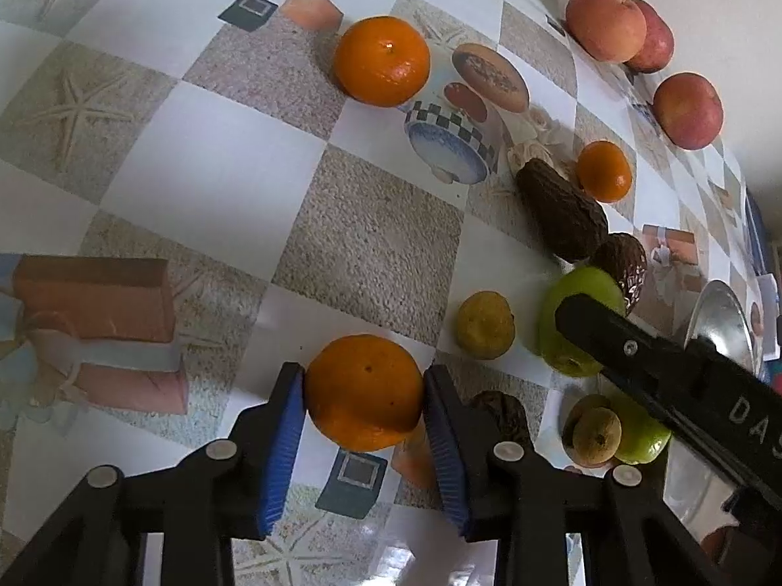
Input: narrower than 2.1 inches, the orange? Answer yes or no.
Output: yes
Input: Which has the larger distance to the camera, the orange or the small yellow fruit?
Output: The more distant is the small yellow fruit.
